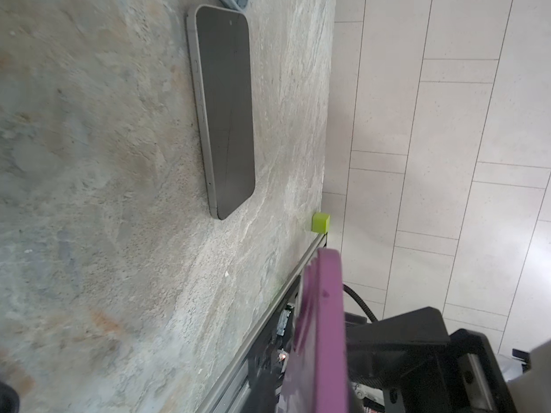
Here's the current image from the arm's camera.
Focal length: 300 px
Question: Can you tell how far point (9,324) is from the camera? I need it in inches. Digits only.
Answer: 5.1

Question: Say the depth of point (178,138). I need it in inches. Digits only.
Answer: 8.2

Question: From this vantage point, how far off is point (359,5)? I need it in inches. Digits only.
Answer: 23.0

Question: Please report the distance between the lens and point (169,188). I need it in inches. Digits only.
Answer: 8.1

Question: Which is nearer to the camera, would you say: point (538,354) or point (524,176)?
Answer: point (538,354)

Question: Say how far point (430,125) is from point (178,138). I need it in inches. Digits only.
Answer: 21.6

